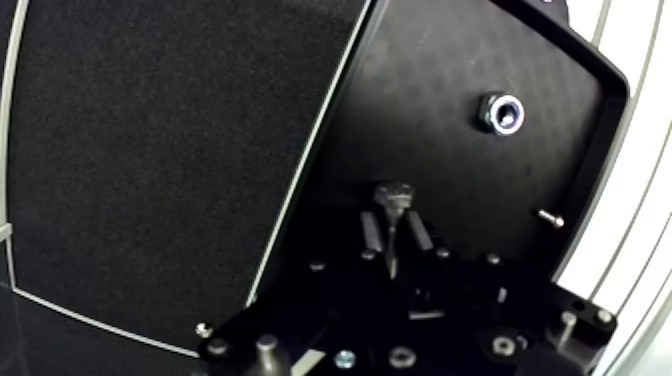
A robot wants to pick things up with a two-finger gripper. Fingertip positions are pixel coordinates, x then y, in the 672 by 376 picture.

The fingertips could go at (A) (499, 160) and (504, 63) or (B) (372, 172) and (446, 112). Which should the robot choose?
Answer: A

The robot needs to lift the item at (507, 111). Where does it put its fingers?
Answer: [[485, 155], [502, 68]]

